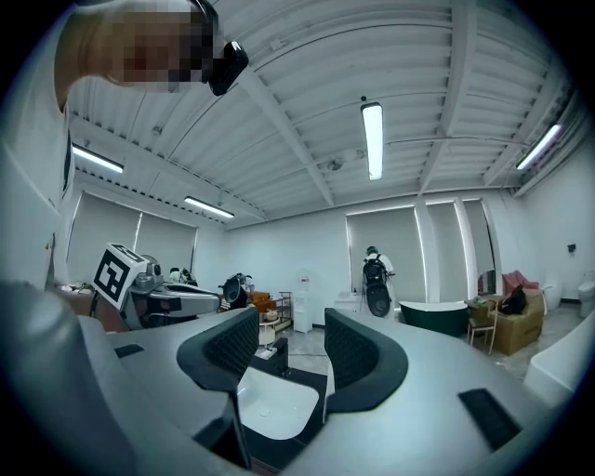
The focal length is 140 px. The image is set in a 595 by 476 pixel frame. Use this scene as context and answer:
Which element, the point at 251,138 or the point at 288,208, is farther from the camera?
the point at 288,208

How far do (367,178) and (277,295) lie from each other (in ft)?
10.599

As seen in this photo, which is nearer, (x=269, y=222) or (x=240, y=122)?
(x=240, y=122)

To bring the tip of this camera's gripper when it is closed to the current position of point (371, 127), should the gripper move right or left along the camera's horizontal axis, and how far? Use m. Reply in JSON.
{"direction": "right", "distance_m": 0.713}

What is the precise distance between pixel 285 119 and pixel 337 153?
722 mm

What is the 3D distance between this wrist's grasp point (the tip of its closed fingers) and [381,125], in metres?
1.626

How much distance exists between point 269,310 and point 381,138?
3328 millimetres

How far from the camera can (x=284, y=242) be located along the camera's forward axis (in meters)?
3.535

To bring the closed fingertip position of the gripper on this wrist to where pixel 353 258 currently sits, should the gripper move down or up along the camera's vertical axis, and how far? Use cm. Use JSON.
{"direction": "down", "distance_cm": 41.5}

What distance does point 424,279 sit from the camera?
211.5 centimetres

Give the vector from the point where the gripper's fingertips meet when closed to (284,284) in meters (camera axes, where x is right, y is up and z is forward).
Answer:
(-0.290, -1.106, 3.171)

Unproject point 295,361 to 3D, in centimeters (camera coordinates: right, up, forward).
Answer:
(-2.9, -175.3, 159.7)

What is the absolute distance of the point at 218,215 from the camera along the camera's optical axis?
12.505 feet

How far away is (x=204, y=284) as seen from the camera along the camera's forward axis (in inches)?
142.90

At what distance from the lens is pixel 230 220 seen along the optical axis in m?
4.335

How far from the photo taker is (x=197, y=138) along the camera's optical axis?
136.4 cm

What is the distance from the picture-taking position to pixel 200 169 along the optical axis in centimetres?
193.1

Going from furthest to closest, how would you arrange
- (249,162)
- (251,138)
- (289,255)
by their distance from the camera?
(289,255)
(249,162)
(251,138)

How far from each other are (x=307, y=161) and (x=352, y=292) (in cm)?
253.7

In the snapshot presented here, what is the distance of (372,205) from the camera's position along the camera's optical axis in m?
2.877

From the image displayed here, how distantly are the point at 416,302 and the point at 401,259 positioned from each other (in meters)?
0.914

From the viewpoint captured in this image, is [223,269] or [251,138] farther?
[223,269]

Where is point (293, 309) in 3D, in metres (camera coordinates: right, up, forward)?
(-0.089, -1.633, 2.968)

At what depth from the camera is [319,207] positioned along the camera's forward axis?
3.120 m

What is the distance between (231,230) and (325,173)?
11.613 feet

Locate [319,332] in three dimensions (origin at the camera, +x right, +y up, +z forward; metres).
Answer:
(0.450, -1.943, 2.520)

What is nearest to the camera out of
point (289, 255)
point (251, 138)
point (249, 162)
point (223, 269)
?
point (251, 138)
